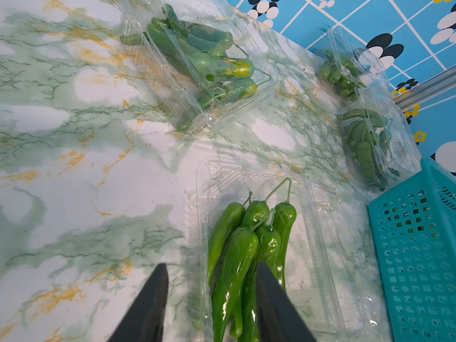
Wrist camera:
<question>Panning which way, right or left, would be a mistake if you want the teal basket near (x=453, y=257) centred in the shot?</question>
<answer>left</answer>
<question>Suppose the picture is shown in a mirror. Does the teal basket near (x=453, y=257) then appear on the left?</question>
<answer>yes</answer>
